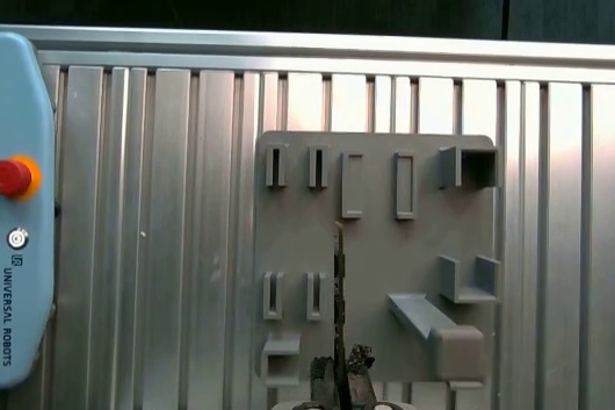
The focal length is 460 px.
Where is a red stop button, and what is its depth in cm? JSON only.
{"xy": [9, 178], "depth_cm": 35.5}
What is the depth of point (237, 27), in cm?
124.1
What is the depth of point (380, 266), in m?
0.403
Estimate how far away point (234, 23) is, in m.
1.241
